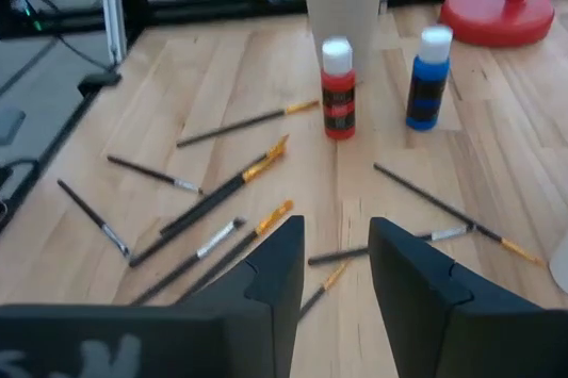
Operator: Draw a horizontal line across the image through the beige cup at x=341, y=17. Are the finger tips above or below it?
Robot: below
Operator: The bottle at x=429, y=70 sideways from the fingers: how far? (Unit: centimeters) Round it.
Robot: right: 10cm
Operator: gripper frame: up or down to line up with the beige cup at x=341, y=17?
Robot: up
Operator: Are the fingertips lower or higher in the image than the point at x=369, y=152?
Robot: lower
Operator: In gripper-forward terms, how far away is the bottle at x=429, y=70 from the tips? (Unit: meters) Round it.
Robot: 0.24m
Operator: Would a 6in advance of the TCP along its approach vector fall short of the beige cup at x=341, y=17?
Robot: yes
